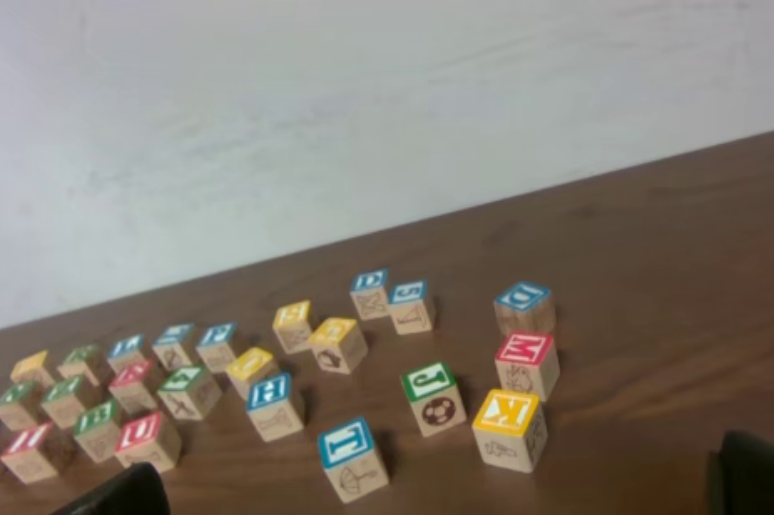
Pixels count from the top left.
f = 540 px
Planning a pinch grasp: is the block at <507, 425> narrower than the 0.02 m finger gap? no
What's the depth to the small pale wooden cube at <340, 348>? 0.405 m, roughly.
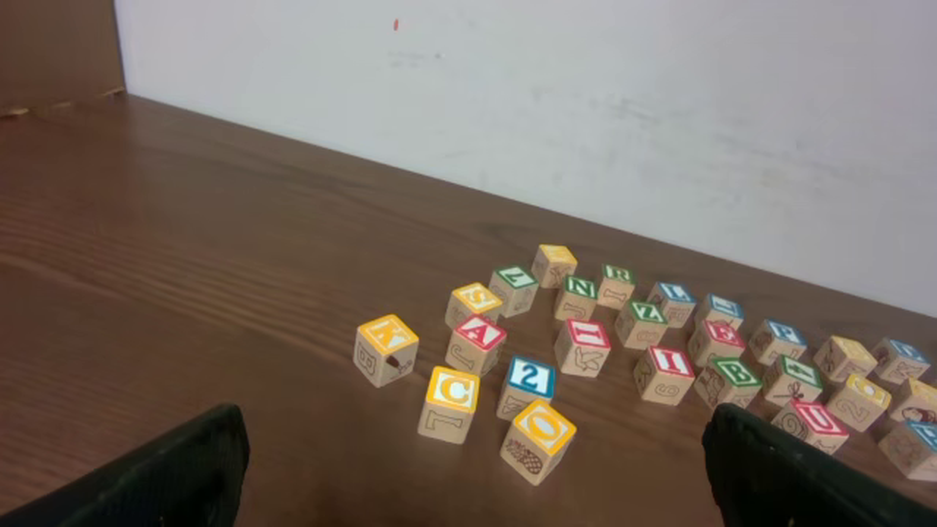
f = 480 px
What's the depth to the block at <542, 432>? 0.271 m, roughly.
